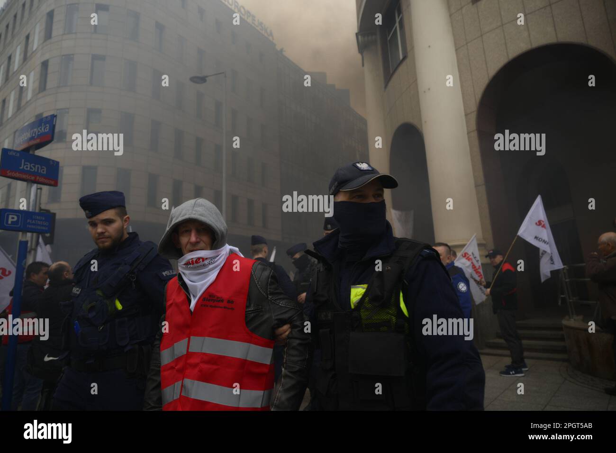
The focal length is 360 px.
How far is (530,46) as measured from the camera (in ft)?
27.3

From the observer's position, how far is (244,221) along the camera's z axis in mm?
30188

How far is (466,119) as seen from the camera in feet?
30.6

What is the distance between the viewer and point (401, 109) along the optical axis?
474 inches

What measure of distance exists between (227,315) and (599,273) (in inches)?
201

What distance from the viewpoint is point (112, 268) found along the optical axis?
2678mm

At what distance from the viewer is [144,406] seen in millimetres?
2082

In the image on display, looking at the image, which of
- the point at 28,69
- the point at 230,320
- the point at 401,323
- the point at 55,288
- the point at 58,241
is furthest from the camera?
the point at 28,69

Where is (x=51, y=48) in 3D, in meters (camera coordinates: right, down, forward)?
(-16.49, -11.46, 23.39)

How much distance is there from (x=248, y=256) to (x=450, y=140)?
78.8 feet

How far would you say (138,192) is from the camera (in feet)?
74.1

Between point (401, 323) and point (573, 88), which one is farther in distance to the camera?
point (573, 88)

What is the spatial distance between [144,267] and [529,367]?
678 centimetres

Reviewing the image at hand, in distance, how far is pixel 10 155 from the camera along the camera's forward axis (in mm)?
4789

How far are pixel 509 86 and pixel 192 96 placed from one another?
2380 centimetres

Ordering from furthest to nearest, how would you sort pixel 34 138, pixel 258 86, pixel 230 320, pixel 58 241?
1. pixel 258 86
2. pixel 58 241
3. pixel 34 138
4. pixel 230 320

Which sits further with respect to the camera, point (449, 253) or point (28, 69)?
point (28, 69)

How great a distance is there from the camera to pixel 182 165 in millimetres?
25641

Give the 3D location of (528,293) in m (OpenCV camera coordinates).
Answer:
(5.57, 1.69, 9.17)

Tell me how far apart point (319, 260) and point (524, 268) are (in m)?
9.02

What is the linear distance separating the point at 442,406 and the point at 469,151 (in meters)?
8.98

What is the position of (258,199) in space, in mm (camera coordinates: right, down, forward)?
(-4389, -2392, 31891)
